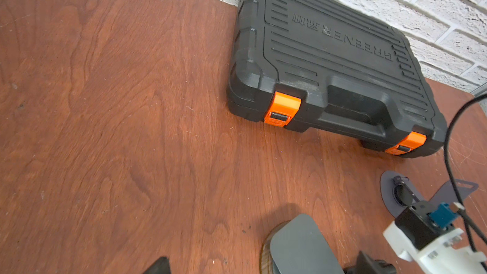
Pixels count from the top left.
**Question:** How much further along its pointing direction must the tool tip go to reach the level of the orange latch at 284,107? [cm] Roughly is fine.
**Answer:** 20

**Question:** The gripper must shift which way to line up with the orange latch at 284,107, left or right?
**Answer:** right

